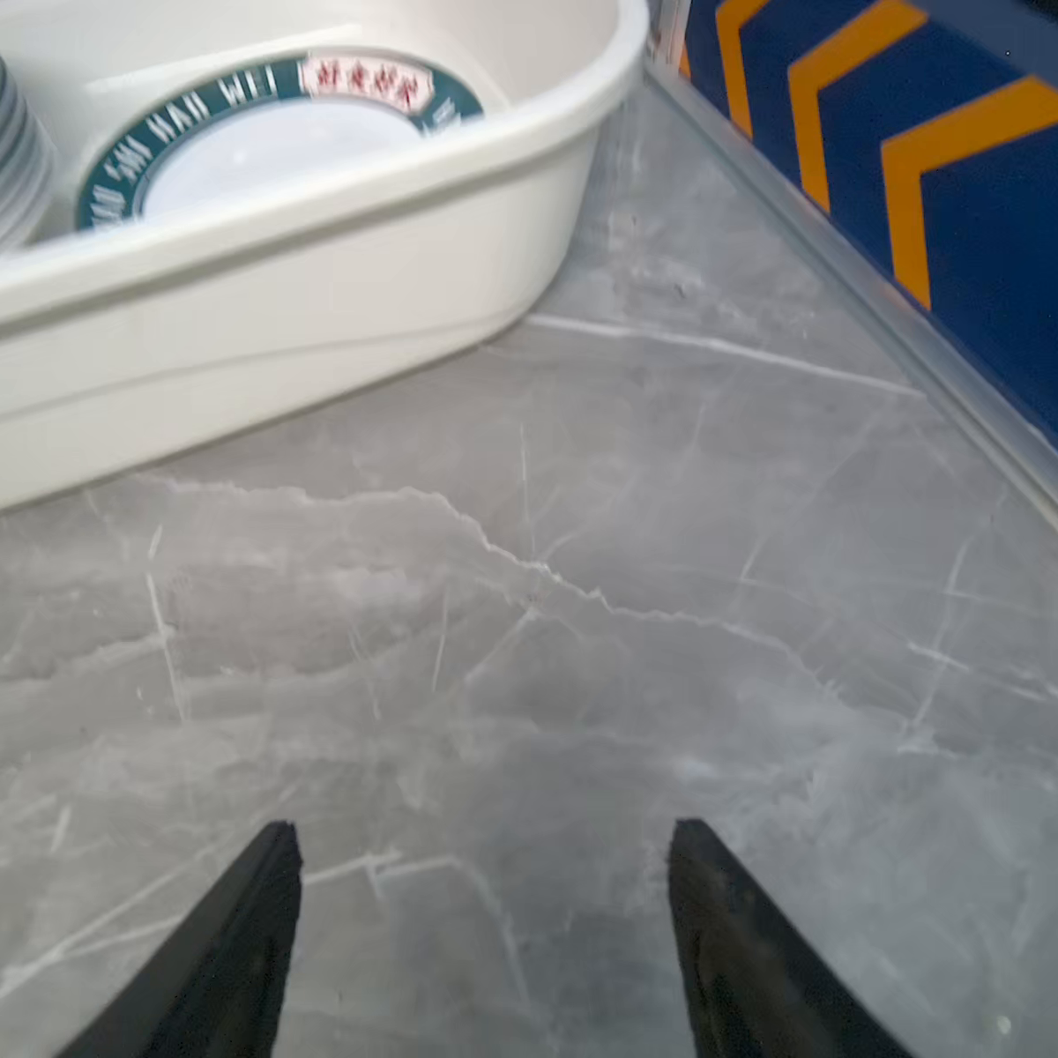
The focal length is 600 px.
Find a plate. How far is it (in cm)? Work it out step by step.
Position in the image: (276, 119)
Endpoints: (90, 171), (447, 72)
Apparent size = sqrt((447 - 90)^2 + (171 - 72)^2) = 370 px
True size: about 17.3 cm
Distance from the camera = focal length * true size / apparent size = 600 * 17.3 / 370 = 28.1 cm
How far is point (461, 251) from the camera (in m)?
0.182
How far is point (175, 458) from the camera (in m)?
0.223
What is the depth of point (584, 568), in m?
0.190
